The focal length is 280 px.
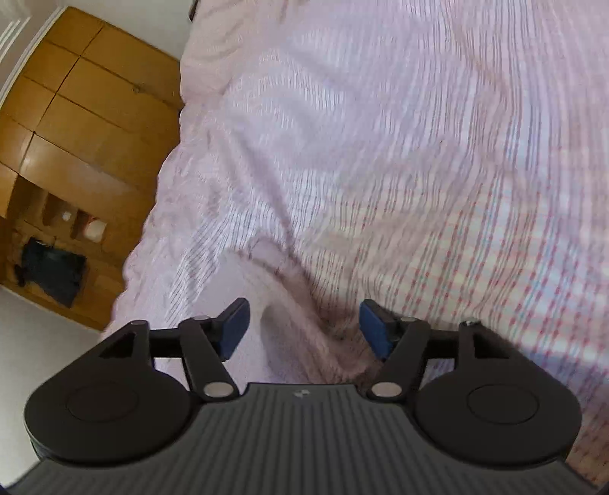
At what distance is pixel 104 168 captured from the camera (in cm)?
234.3

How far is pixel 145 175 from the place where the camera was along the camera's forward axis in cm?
259.4

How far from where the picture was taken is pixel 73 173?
7.111 ft

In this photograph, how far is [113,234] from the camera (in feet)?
8.418

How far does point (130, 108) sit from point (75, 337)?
113.75 inches

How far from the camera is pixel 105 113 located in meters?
2.197

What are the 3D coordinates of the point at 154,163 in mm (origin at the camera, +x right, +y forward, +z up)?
(-1565, 2609, 906)

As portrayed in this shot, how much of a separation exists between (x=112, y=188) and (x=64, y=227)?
0.938m

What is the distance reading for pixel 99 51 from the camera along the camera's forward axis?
1.940 m

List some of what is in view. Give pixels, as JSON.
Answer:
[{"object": "pink striped bedspread", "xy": [418, 152]}]

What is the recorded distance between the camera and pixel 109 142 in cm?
229.9

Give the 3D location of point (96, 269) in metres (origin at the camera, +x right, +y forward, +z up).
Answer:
(-2.563, 2.851, -0.237)

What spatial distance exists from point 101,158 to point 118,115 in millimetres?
480

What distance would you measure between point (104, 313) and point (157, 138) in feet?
7.622

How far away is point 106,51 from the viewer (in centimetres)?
198.3
